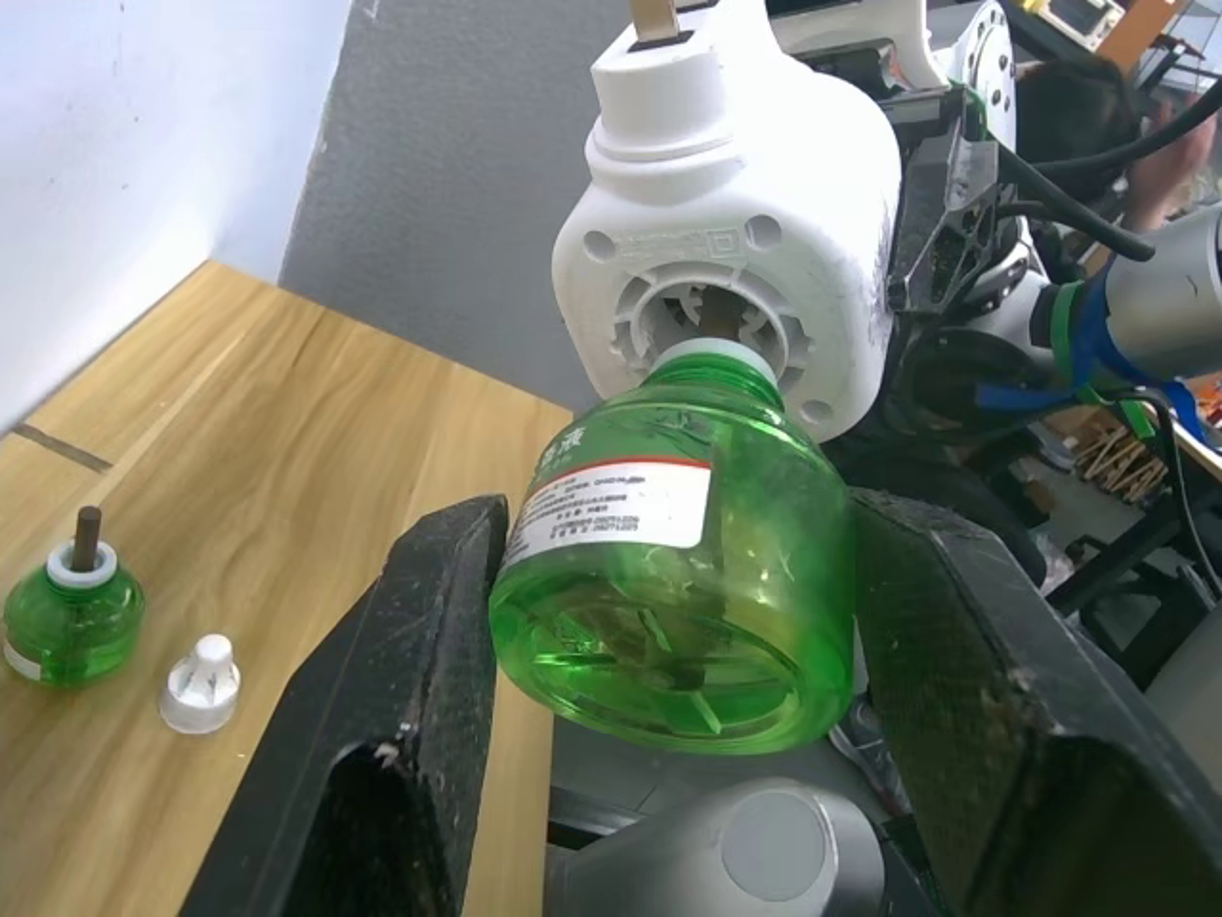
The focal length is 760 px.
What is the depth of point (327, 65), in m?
0.632
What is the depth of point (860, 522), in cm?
9.1
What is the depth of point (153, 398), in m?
0.413
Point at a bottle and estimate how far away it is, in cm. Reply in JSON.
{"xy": [673, 606], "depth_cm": 7.6}
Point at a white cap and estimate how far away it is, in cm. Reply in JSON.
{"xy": [201, 686], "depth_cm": 28.6}
